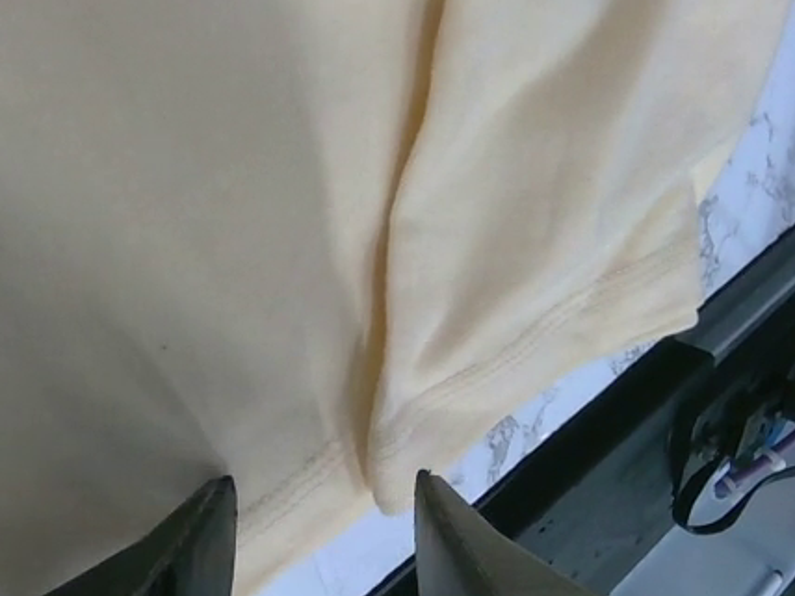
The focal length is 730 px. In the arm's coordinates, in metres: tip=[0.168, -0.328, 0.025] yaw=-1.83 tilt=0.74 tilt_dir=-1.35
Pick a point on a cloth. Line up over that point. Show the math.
Cloth: at (93, 234)
Spot straight below the gripper: (281, 463)
Offset right in the picture ≈ -0.031 m
Offset up in the picture ≈ 0.058 m
Picture right, in the arm's axes = (cos(yaw), sin(yaw)) = (cos(-1.83), sin(-1.83)) = (-0.256, -0.967)
Picture up, in the arm's axes = (-sin(yaw), cos(yaw)) = (0.967, -0.256)
Move = offset right × picture right + offset up × picture up = -0.031 × (-0.256, -0.967) + 0.058 × (0.967, -0.256) = (0.064, 0.015) m
Goal = tip + move = (0.168, -0.328) + (0.064, 0.015) = (0.232, -0.313) m
Distance to move = √(0.064² + 0.015²) = 0.066 m
Lined up to begin with (within 0.02 m)? 0.066 ≥ 0.02, so no
